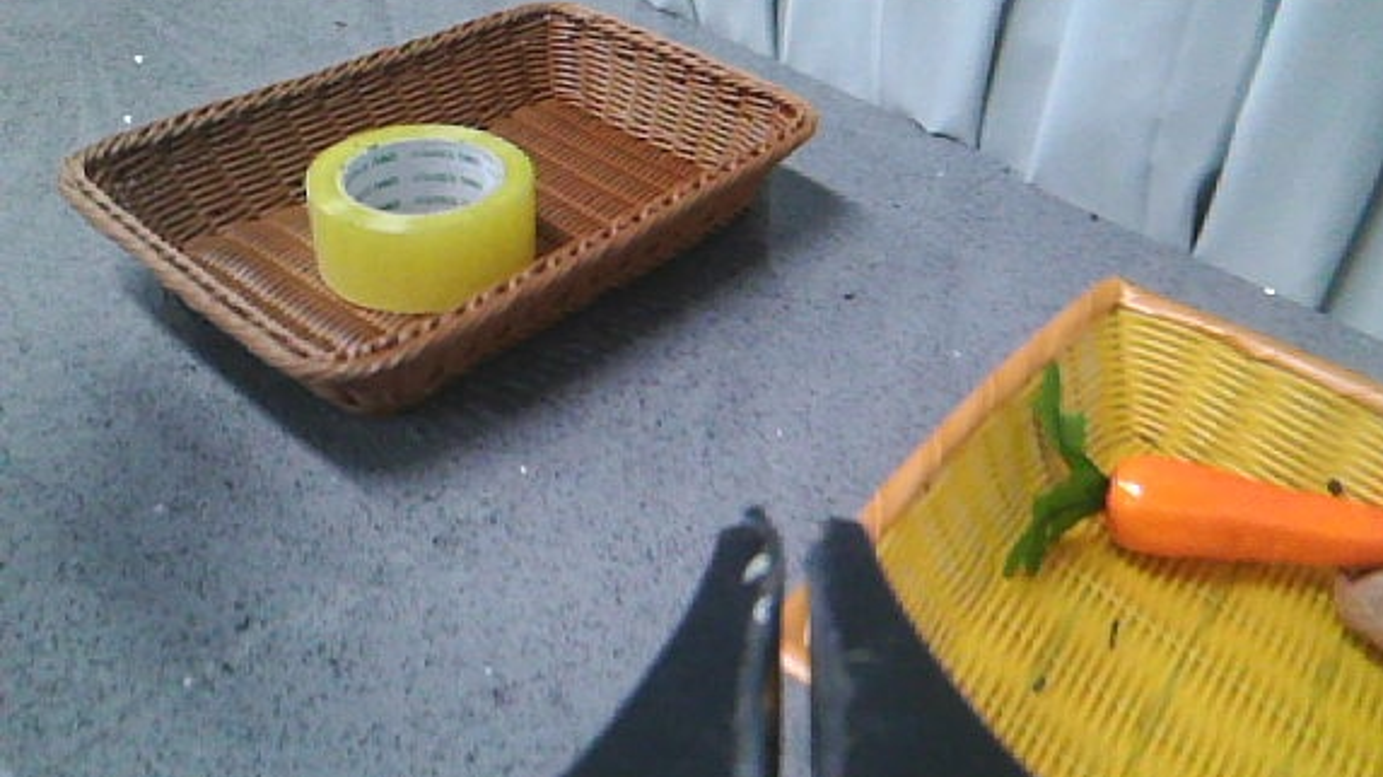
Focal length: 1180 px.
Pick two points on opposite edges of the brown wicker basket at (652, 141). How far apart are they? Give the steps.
True span ≈ 34.1 cm
Opposite edges: (179, 296), (800, 99)
Span in pixels = √((800 − 179)² + (296 − 99)²) = 651 px
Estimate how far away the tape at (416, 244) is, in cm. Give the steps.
True span ≈ 10.5 cm
Opposite edges: (310, 219), (534, 219)
Span in pixels = 534 − 310 = 224 px
Depth = focal length × true span ÷ span in pixels = 1180 × 10.5 ÷ 224 = 55.3 cm
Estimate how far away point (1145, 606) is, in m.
0.48
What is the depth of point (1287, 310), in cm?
67.7
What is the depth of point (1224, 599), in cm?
48.6
